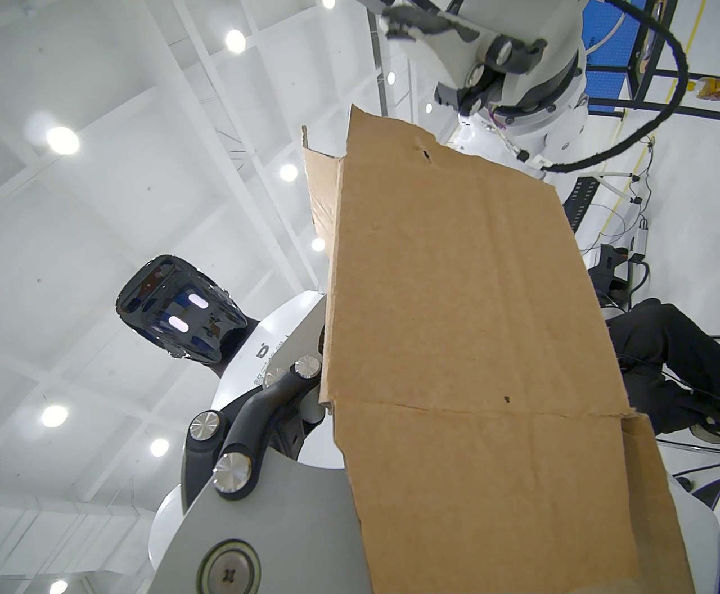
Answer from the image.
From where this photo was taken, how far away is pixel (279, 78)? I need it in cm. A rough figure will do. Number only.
331

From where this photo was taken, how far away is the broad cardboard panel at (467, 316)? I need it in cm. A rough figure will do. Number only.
7

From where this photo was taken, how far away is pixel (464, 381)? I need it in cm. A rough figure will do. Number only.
6

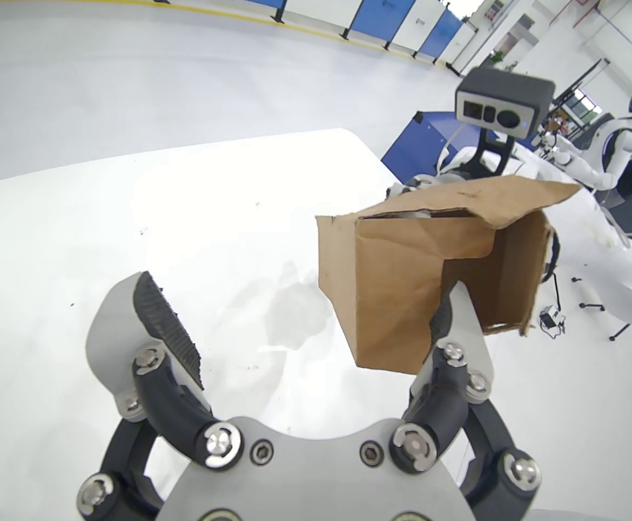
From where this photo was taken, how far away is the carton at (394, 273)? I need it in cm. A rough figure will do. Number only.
12

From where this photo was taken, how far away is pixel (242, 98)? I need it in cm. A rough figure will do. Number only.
185

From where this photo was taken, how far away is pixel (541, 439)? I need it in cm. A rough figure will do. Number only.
144

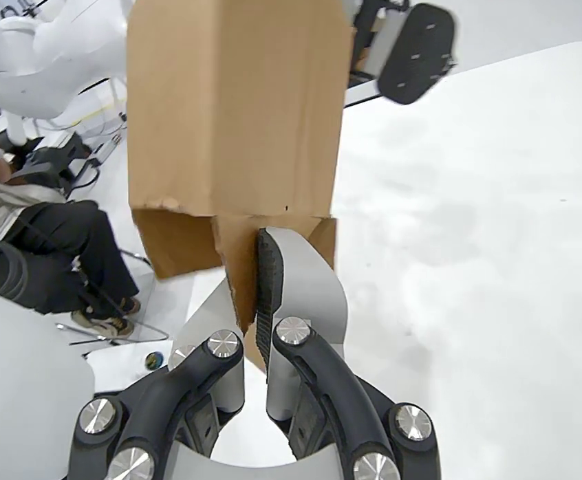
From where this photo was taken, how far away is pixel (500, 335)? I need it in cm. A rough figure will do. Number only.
27

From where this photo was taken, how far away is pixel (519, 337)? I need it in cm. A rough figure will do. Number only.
26

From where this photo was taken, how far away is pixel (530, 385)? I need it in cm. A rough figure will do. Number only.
24

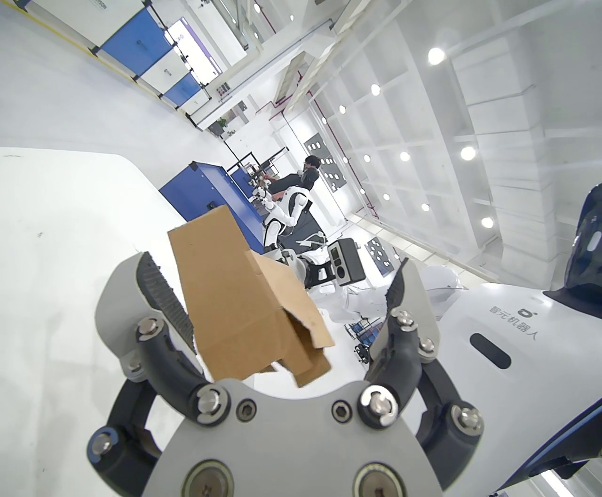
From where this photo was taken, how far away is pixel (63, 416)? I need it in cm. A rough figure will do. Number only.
19

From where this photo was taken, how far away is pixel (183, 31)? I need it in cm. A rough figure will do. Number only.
429

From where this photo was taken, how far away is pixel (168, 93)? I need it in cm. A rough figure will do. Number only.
474

